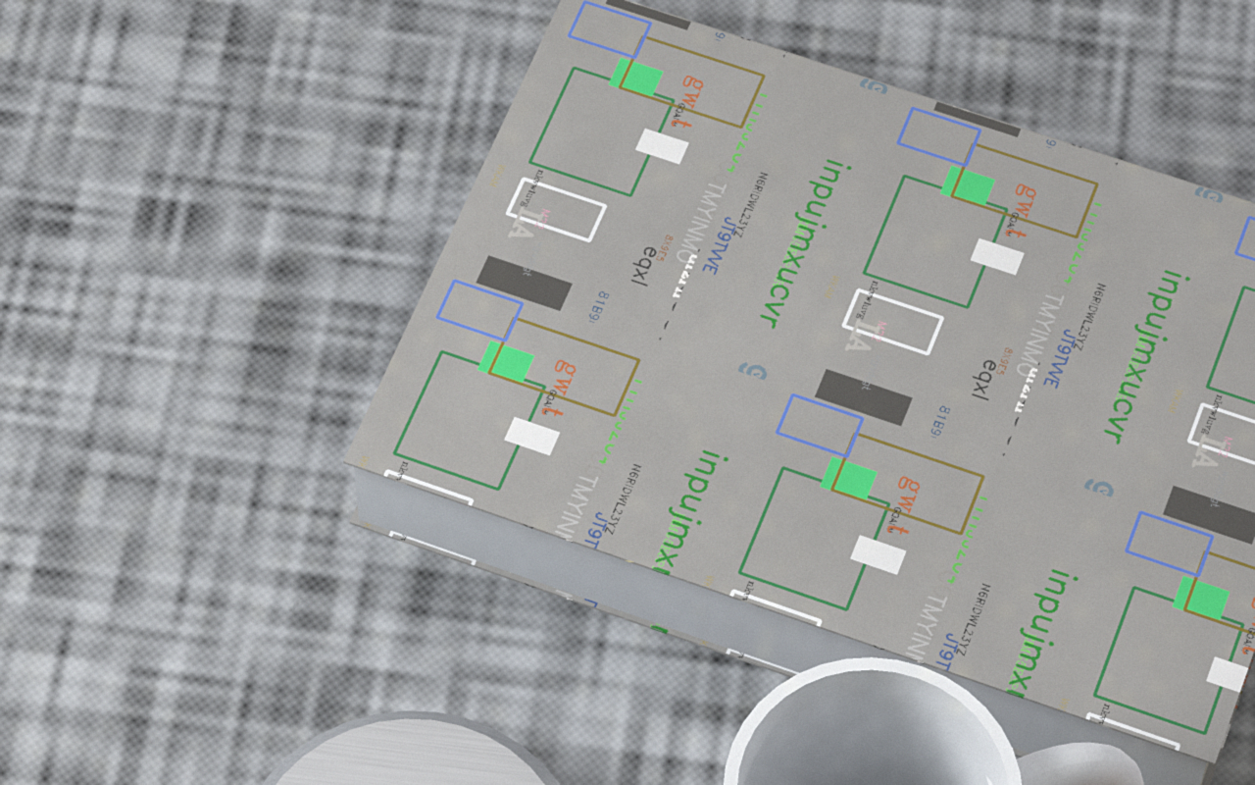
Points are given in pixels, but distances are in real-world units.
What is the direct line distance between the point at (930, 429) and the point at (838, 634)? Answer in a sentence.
It's about 0.061 metres.
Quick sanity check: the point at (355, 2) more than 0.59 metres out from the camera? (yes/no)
yes
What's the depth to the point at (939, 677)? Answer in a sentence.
It's 0.975 metres away.
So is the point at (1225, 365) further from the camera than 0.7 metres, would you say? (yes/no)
yes
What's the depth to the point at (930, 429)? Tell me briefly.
Close to 1.095 metres.
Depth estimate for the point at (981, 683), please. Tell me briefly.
Approximately 1.061 metres.
